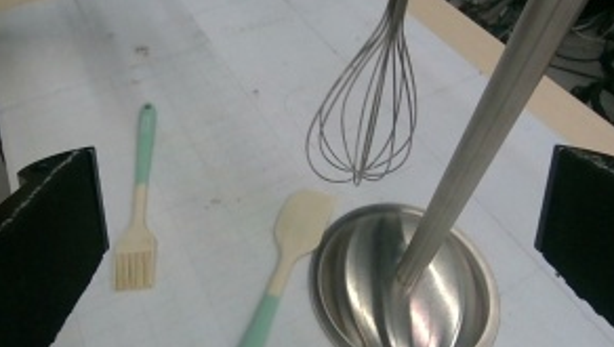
the spot at [238, 238] depth value (cm):
39
the spot at [343, 9] distance from the spot at [116, 148] (cm):
34
line length the spot at [297, 242] to the spot at [238, 238] (cm):
5
distance from the spot at [499, 213] to the spot at [135, 158] (cm):
34
the spot at [343, 9] depth (from camera) (cm):
60
